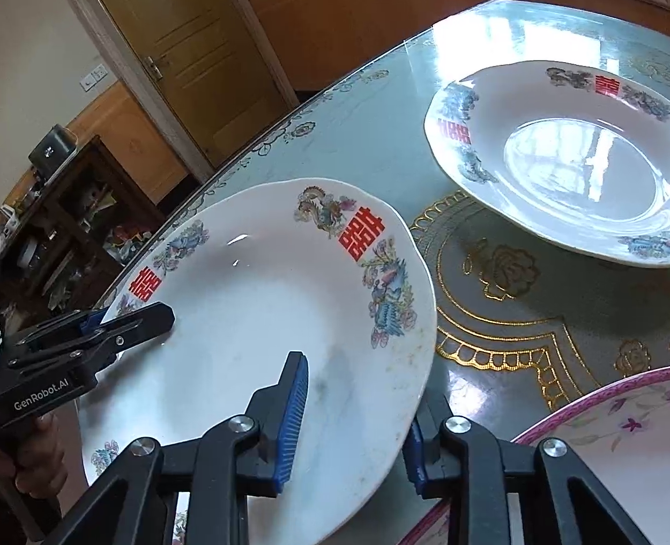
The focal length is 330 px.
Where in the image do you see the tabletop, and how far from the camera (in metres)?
(541,323), 0.125 metres

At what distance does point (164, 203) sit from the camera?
2073 mm

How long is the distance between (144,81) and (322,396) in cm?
237.7

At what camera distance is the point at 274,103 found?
239.0 centimetres

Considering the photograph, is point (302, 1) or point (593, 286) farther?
point (302, 1)

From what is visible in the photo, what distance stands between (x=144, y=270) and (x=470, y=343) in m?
0.195

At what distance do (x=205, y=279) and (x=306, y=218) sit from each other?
0.074 meters

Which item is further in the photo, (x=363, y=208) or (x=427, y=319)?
(x=363, y=208)

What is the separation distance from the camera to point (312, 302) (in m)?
0.154

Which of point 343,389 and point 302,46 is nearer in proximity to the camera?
point 343,389

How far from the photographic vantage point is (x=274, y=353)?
5.97 inches

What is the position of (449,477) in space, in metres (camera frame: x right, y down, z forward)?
(0.026, 0.047, 0.062)

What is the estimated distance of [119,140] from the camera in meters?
1.693

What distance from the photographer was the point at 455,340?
0.137 meters

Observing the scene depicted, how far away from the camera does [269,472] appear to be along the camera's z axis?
65 millimetres

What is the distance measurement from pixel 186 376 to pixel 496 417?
15.5 centimetres

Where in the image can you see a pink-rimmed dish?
(664, 468)

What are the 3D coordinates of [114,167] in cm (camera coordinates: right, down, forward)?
(-120.9, -57.4, 144.2)

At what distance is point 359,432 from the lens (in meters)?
0.089
